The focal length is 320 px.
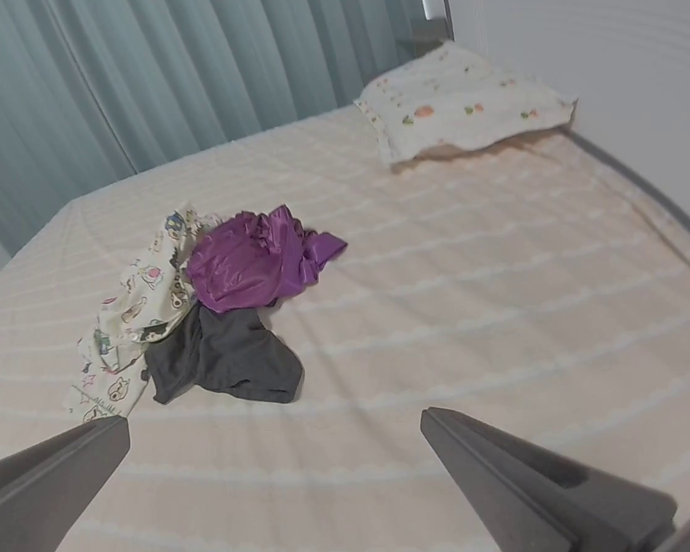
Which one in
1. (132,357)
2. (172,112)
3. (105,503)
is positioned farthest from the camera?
(172,112)

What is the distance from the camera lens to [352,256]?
1.681ft

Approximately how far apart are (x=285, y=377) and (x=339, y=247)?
236mm

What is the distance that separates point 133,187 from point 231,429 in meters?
1.20

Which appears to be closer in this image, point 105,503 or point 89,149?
point 105,503

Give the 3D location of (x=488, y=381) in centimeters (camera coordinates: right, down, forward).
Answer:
(15.5, 11.0, 32.9)

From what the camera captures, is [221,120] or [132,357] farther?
[221,120]

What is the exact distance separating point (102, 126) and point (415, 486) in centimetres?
199.9

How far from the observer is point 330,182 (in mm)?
710

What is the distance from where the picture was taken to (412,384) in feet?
1.13

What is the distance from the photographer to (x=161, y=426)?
1.107 ft

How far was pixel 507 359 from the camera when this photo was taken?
0.34m

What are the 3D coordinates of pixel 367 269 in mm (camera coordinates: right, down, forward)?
(34, -10, 485)

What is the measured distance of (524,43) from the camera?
0.67 m

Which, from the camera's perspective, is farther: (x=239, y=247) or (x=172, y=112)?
(x=172, y=112)

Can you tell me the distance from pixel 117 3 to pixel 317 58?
101.4cm

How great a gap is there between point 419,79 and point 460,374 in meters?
0.90

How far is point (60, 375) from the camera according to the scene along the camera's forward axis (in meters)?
0.41

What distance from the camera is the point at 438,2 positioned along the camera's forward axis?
106.8 centimetres

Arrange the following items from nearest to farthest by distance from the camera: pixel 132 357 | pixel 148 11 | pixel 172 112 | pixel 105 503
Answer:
1. pixel 105 503
2. pixel 132 357
3. pixel 148 11
4. pixel 172 112

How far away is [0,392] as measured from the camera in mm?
385

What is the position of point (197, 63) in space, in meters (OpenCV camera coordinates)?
(-0.654, -1.025, 1.219)

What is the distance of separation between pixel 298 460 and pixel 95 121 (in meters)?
1.93
